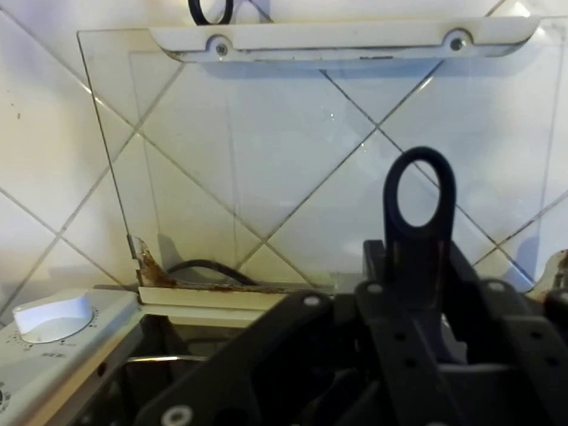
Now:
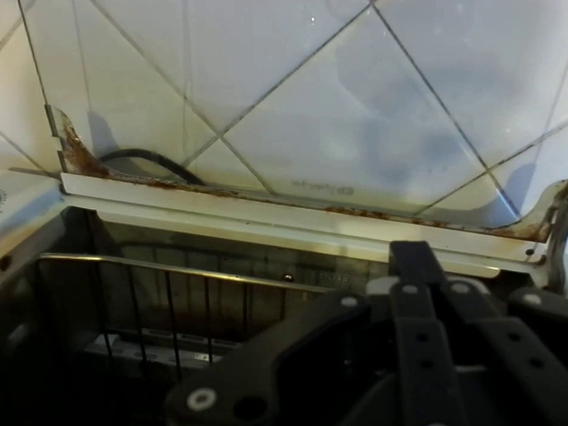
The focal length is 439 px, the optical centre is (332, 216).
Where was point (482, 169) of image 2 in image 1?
[492, 245]
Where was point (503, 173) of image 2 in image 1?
[512, 247]
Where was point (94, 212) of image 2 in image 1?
[165, 317]
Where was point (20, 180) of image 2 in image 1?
[106, 296]
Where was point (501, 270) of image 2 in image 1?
hidden
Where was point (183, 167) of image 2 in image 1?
[236, 270]
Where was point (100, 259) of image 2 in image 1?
[173, 358]
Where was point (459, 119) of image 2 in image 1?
[464, 206]
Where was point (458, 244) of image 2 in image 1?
hidden
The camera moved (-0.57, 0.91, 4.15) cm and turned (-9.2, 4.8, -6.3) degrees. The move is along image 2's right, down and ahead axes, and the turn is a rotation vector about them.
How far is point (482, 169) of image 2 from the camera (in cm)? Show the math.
Match in image 1: (492, 245)
Lens distortion: small
With the camera's turn undone = (492, 245) rotated by (9.2, -4.8, 6.3) degrees = (451, 190)
Shift in x = 451 - 482 = -31 px
Pixels from centre = 451 - 332 = 119 px
Depth = (focal length × move right - pixels from centre × move ahead) / shift = (439 × (-0.57) - 119 × 4.15) / (-31) = (-250.23 - 493.85) / (-31) = -744.08 / (-31) = 24.0 cm
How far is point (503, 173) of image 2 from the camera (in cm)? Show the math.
Match in image 1: (512, 247)
Lens distortion: small
With the camera's turn undone = (512, 247) rotated by (9.2, -4.8, 6.3) degrees = (470, 194)
Shift in x = 470 - 503 = -33 px
Pixels from centre = 470 - 332 = 138 px
Depth = (focal length × move right - pixels from centre × move ahead) / shift = (439 × (-0.57) - 138 × 4.15) / (-33) = (-250.23 - 572.7) / (-33) = -822.93 / (-33) = 24.9 cm
